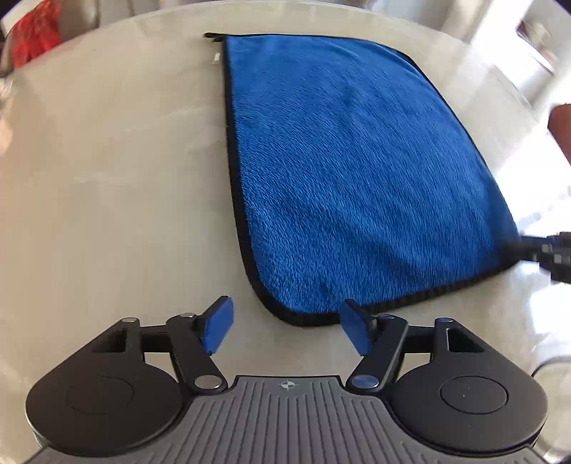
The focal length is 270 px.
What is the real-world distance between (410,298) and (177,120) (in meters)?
0.254

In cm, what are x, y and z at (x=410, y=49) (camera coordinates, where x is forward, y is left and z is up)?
(35.3, -22.3, 34.5)

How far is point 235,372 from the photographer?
0.492ft

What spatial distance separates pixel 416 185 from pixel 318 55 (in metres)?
0.210

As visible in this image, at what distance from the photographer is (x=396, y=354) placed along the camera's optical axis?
0.072 meters

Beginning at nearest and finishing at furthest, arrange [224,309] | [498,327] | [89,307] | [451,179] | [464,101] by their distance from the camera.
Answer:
[224,309] → [89,307] → [498,327] → [451,179] → [464,101]

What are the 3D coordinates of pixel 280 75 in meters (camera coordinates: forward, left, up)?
(0.252, 0.008, 0.179)

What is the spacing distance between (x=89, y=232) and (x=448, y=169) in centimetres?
33.3

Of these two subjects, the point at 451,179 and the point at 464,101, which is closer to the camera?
the point at 451,179

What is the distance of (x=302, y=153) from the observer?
209 mm

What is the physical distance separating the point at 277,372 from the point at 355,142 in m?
0.193

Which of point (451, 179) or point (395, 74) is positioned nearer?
point (451, 179)

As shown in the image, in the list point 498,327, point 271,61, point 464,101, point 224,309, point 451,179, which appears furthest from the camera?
point 464,101

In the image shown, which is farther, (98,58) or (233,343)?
(98,58)

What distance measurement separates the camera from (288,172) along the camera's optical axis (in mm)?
200

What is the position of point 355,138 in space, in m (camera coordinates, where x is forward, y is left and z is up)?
(0.221, -0.060, 0.091)

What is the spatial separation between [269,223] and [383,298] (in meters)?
0.094

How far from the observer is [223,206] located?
0.192 metres

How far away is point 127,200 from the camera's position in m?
0.186

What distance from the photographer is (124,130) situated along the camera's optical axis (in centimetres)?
21.3

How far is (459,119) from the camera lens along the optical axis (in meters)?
0.282

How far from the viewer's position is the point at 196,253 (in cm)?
17.6

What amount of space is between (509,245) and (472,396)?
0.245m
